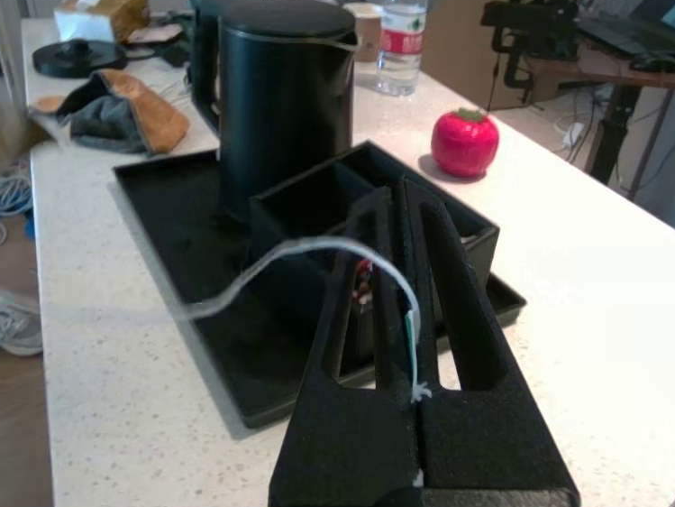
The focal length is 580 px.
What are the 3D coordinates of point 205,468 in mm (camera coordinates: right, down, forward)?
(-77, 125, 343)

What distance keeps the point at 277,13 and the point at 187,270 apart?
23.3cm

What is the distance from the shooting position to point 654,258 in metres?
0.542

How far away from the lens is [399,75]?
842mm

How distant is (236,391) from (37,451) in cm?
113.3

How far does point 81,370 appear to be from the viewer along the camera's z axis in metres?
0.403

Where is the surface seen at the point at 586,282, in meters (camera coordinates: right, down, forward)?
(0.220, 0.025, 0.507)

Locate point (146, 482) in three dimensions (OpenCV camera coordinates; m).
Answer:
(-0.109, 0.129, 0.335)

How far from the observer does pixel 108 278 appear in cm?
48.1

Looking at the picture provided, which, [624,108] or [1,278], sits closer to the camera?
[624,108]

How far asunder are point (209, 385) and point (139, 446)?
60mm

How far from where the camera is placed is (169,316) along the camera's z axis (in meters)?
0.447

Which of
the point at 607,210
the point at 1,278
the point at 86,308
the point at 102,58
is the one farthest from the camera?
the point at 1,278

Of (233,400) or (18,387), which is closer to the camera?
(233,400)

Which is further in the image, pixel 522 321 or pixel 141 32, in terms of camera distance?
pixel 141 32

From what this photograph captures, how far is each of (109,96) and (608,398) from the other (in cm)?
64.3

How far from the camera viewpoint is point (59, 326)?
0.437m

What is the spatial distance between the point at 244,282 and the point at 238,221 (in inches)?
3.73

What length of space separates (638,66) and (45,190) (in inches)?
46.13

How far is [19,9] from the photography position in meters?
1.891

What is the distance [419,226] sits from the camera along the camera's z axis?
10.9cm

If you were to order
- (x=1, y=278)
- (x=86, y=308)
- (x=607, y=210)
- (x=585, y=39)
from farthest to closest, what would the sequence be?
(x=1, y=278)
(x=585, y=39)
(x=607, y=210)
(x=86, y=308)

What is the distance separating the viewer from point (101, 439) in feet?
1.175
